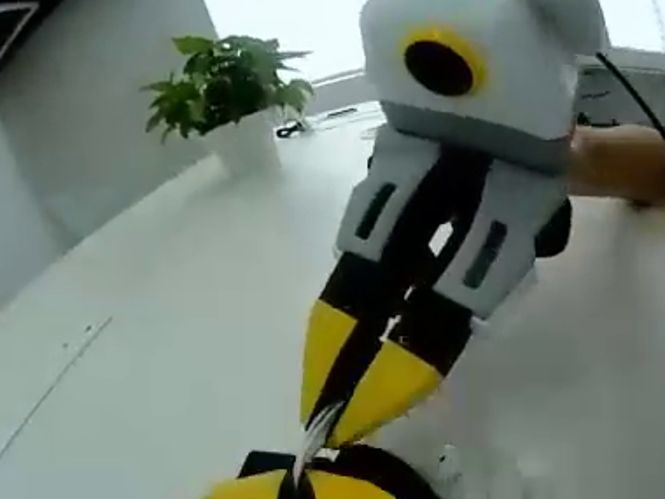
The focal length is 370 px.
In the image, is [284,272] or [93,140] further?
[93,140]

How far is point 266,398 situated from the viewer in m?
0.190

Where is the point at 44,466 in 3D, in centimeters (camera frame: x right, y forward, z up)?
(-20.1, 16.8, -14.7)

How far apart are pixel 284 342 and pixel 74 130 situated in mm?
3264

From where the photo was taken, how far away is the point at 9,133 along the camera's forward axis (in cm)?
250.0

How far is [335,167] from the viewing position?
618mm

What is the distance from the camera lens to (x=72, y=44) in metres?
2.103

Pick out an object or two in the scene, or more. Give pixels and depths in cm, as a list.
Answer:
- potted plant (231,81): 69.8 cm

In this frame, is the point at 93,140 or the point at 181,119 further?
the point at 93,140

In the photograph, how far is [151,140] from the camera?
2.477m

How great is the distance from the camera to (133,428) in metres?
0.190

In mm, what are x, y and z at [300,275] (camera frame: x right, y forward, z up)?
(-27, 305, -22)

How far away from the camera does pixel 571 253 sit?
8.94 inches

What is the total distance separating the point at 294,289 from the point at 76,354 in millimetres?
241

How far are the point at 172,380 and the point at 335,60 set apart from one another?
2.328 m

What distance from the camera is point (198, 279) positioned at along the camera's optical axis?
36.8 cm

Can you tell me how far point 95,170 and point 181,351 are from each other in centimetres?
312.5

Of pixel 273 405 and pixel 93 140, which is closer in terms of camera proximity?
pixel 273 405
